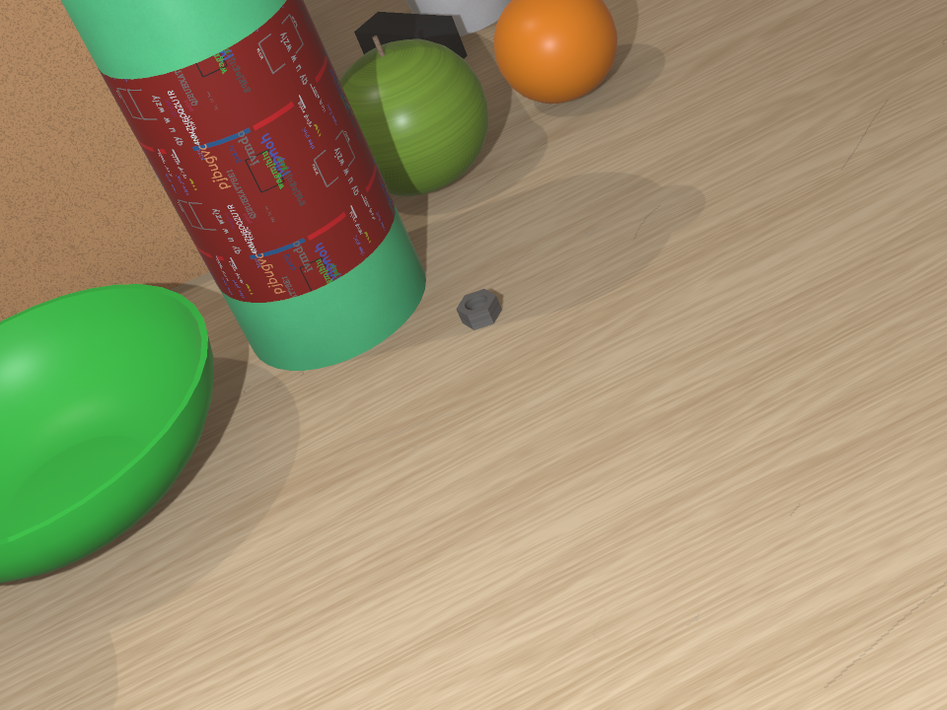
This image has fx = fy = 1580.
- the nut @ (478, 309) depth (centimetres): 68.2
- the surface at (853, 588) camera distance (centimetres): 50.7
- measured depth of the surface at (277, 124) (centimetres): 63.6
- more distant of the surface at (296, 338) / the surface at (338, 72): surface at (338, 72)
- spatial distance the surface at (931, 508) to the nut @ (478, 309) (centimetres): 23.0
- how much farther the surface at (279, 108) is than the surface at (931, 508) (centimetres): 11.3
